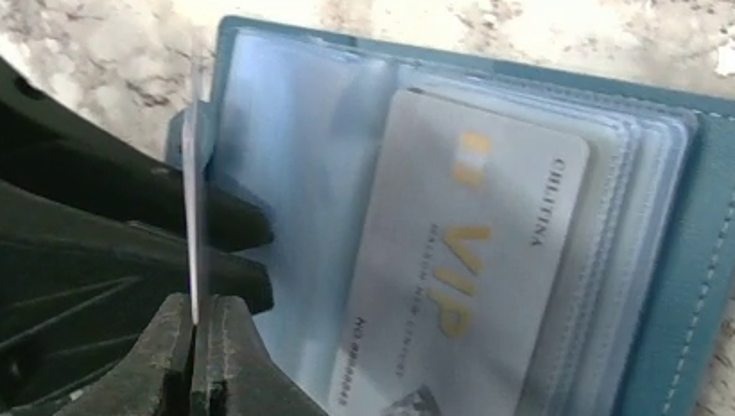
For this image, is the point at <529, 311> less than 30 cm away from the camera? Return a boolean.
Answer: true
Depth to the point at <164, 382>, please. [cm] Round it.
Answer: The point at <164, 382> has a depth from the camera of 9 cm.
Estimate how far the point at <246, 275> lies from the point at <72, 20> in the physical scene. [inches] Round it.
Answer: The direct distance between the point at <72, 20> and the point at <246, 275> works out to 7 in.
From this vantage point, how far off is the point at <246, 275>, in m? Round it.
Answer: Looking through the camera, the point at <246, 275> is about 0.20 m away.
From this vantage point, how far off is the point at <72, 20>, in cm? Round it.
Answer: In this image, the depth of the point at <72, 20> is roughly 32 cm.
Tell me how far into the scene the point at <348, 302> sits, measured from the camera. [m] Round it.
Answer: Relative to the camera, the point at <348, 302> sits at a depth of 0.20 m.
